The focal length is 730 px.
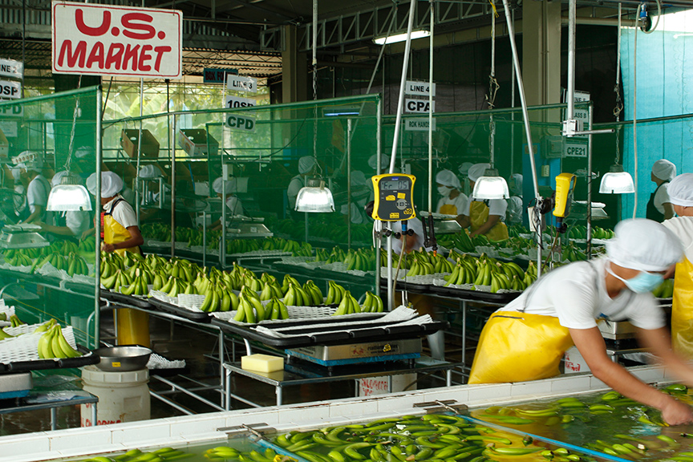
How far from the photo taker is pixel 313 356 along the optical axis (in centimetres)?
377

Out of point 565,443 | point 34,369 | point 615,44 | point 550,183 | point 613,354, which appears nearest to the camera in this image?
point 565,443

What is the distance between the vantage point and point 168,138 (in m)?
8.42

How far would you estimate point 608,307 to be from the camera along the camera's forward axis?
2818mm

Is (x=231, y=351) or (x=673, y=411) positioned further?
(x=231, y=351)

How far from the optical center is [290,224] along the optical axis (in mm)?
6160

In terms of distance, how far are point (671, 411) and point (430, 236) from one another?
296 cm

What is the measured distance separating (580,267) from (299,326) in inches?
66.0

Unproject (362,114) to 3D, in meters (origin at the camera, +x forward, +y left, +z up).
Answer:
(5.33, -0.12, 0.85)

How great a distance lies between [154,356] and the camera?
6355 mm

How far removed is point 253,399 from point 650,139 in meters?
6.99

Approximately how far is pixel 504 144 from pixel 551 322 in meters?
5.00

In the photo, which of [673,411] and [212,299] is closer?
[673,411]

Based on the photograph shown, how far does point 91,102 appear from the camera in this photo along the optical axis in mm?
4133

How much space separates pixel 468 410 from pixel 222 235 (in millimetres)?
4707

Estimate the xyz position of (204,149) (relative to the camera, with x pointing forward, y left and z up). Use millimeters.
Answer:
(7828, 1512, 870)

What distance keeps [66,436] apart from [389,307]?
2.81 metres

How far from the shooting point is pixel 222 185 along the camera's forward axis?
7.01 m

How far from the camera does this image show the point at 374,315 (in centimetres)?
439

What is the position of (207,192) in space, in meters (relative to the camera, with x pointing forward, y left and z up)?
(7.60, 1.44, 0.40)

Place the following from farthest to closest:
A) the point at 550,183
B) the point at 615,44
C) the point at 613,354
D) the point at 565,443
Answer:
1. the point at 615,44
2. the point at 550,183
3. the point at 613,354
4. the point at 565,443

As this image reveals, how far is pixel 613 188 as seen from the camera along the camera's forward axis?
26.9ft
